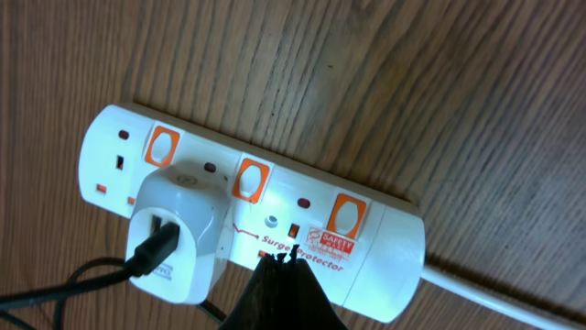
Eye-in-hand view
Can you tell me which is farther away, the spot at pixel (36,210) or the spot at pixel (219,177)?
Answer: spot at pixel (36,210)
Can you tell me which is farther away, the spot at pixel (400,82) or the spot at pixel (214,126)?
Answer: spot at pixel (214,126)
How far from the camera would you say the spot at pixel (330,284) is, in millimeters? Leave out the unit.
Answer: 165
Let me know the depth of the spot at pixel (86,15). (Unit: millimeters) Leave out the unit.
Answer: 177
